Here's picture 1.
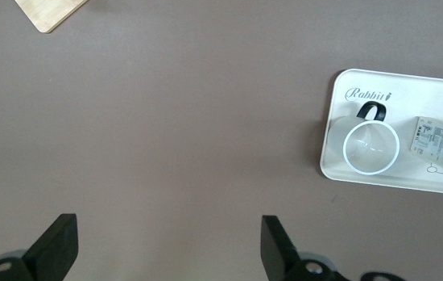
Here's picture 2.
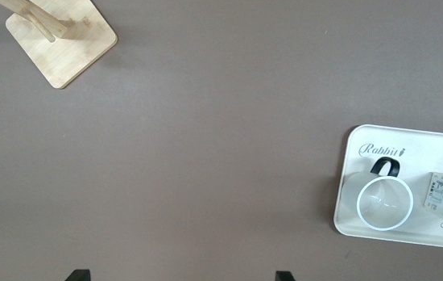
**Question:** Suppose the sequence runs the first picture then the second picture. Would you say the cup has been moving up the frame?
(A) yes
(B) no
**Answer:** B

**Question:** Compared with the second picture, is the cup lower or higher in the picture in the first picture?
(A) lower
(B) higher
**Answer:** B

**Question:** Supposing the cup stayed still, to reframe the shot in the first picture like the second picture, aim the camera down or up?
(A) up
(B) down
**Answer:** A

